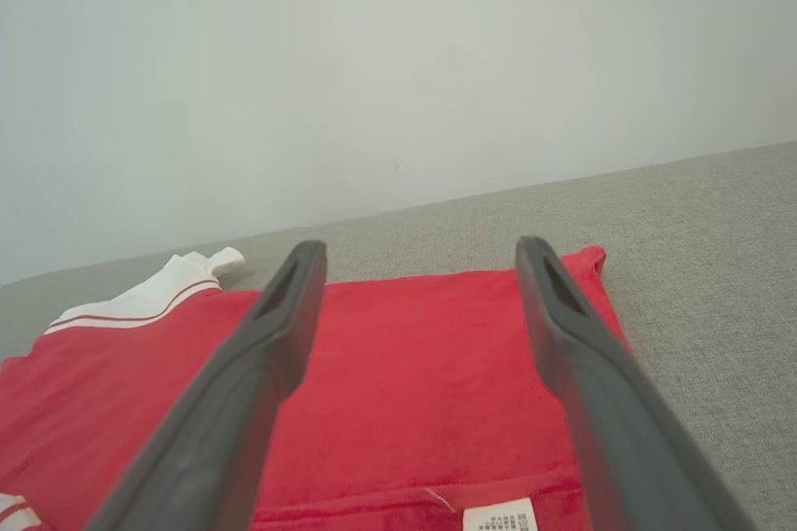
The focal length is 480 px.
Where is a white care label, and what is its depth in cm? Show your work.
Pixel: (499, 525)
Opposite edges: (463, 525), (536, 525)
Size in pixels = 536 − 463 = 73 px
Real size ≈ 2.7 cm
Depth = focal length × real size / size in pixels = 480 × 2.7 / 73 = 17.8 cm
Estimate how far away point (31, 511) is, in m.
0.209
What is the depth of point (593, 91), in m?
0.570
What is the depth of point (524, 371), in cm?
24.2
